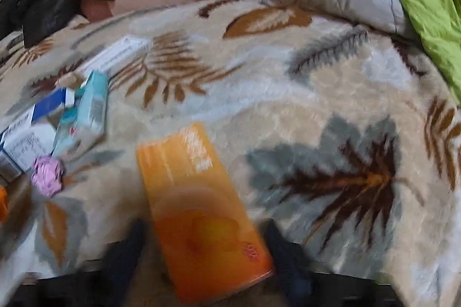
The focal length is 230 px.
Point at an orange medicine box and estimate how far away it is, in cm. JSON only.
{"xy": [215, 253], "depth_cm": 9.9}
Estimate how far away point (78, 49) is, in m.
0.299
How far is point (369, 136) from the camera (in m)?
0.152
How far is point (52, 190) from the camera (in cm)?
15.0
